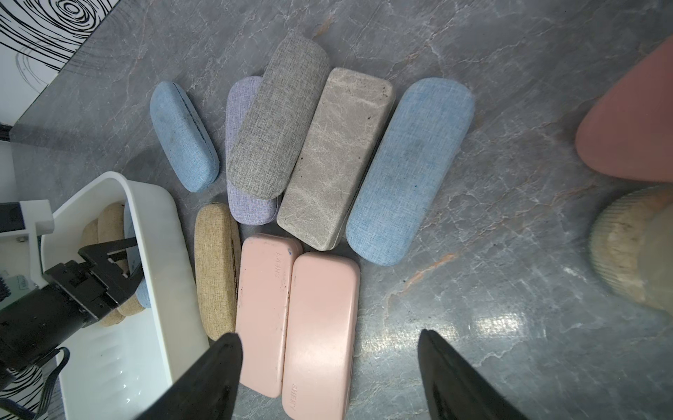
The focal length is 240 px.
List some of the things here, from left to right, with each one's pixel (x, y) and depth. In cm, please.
- white plastic bin: [116, 372], 39.1 cm
- blue fabric glasses case: [190, 151], 30.1 cm
- pink glasses case: [267, 261], 26.2 cm
- grey fabric glasses case: [272, 134], 22.3 cm
- pink glasses case: [322, 315], 23.5 cm
- blue fabric glasses case: [428, 126], 19.1 cm

